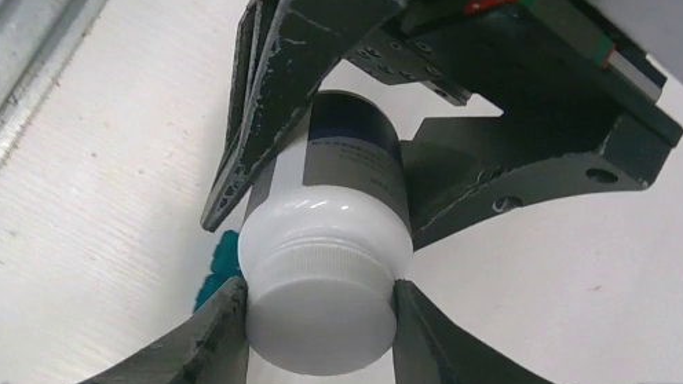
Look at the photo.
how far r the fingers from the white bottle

2 cm

